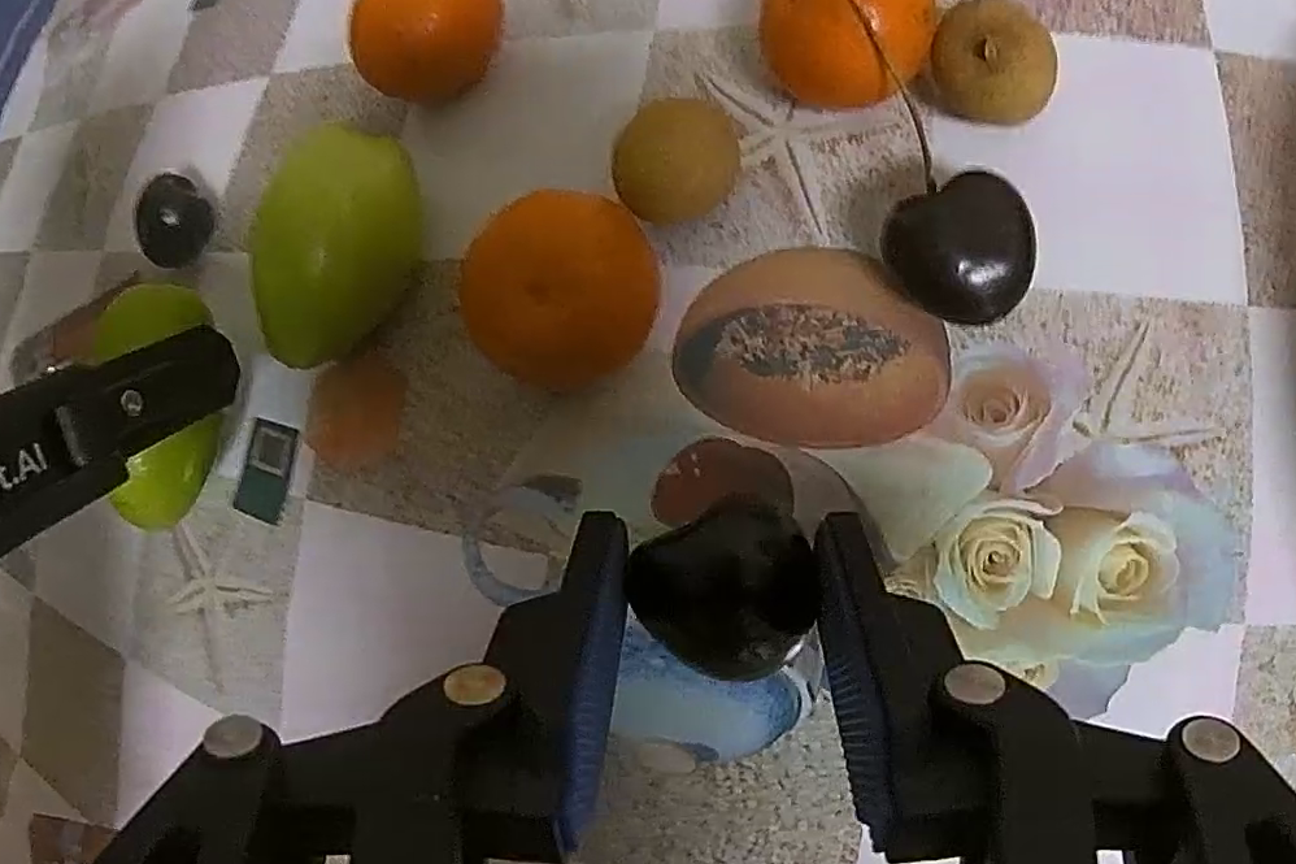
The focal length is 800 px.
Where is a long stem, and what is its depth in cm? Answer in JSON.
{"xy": [920, 125], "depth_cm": 15.4}
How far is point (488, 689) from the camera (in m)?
0.074
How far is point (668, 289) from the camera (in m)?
0.162
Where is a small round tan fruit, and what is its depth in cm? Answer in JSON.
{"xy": [678, 161], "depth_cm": 14.8}
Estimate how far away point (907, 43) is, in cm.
14.0
